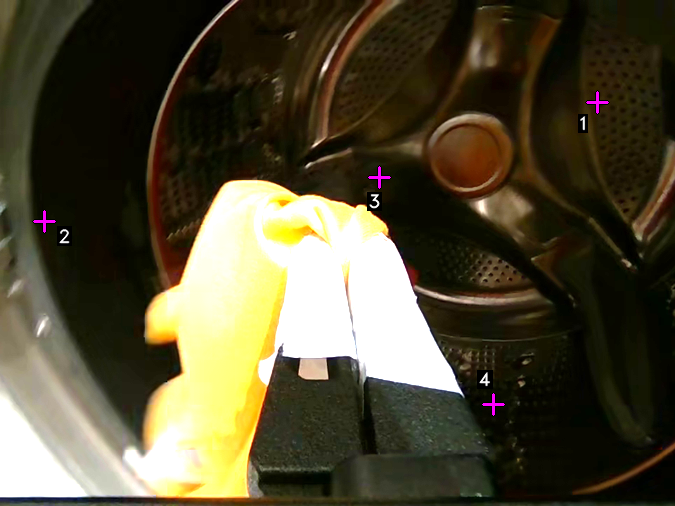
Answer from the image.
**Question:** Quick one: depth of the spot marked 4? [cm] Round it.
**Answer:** 58 cm

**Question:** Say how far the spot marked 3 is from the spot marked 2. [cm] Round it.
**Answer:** 52 cm

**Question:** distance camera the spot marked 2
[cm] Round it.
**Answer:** 29 cm

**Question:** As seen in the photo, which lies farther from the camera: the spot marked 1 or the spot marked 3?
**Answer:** the spot marked 3

